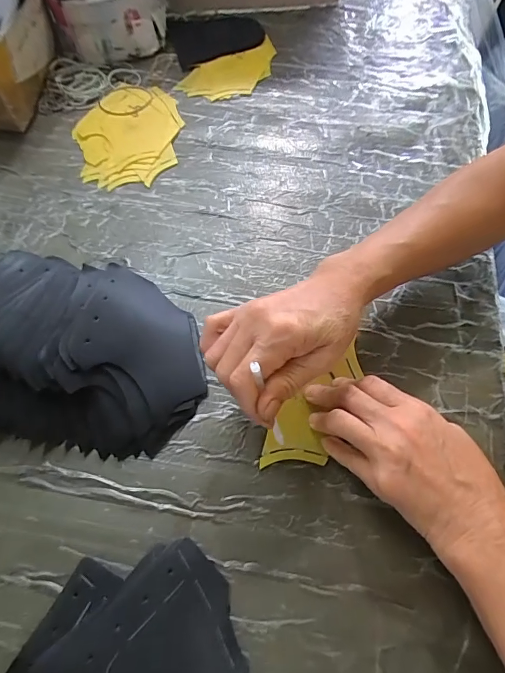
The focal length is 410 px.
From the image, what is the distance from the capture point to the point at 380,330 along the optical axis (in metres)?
0.374

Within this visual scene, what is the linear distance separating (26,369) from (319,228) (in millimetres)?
299

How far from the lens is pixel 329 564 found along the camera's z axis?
290 mm

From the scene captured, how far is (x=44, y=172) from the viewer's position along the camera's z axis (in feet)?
1.487

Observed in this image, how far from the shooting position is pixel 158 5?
20.47 inches

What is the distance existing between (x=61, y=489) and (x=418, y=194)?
440mm

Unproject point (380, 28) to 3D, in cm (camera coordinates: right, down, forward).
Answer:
(17.9, -43.3, 57.8)

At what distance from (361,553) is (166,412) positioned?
0.176 m

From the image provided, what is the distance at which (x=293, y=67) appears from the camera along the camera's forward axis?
54.1 centimetres

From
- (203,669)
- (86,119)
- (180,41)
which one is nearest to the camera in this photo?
(203,669)

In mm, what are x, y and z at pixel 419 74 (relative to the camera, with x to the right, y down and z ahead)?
(215, -339, 532)

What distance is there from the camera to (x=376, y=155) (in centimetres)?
47.1

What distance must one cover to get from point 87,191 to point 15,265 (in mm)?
128

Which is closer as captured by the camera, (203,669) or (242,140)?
(203,669)

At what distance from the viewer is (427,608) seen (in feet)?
0.908

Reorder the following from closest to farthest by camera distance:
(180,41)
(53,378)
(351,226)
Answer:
(53,378) → (351,226) → (180,41)

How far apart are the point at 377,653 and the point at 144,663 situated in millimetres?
148

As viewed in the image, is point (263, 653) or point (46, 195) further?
point (46, 195)

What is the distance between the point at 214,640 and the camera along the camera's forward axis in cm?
26.3

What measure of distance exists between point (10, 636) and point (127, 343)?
20.8cm

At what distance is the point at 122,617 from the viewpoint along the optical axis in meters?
0.263

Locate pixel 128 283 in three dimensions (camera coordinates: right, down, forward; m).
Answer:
(-0.110, -0.047, 0.364)

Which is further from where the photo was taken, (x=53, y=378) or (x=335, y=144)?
(x=335, y=144)
